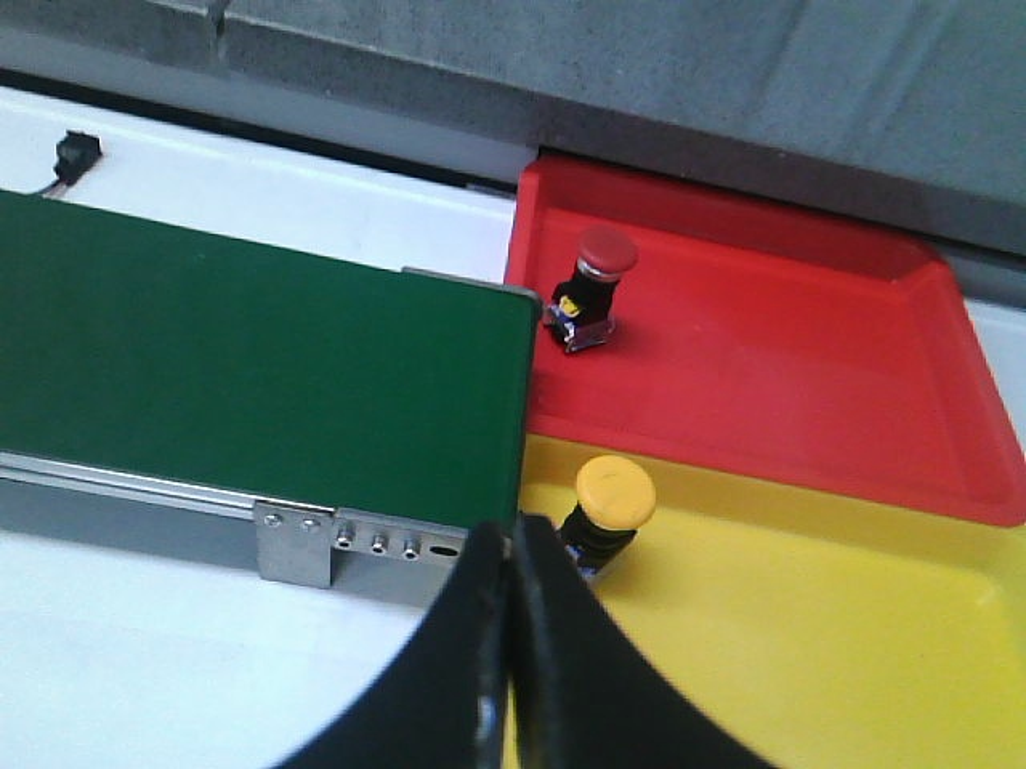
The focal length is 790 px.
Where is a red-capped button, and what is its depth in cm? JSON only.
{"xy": [606, 252], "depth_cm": 45.9}
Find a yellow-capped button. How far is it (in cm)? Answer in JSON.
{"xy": [614, 487], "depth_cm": 35.7}
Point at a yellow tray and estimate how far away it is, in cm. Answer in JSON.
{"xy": [845, 632], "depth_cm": 41.1}
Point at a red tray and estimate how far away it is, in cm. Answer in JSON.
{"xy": [792, 345], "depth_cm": 54.8}
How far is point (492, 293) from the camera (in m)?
0.428
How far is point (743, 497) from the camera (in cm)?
43.2
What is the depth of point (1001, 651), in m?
0.422
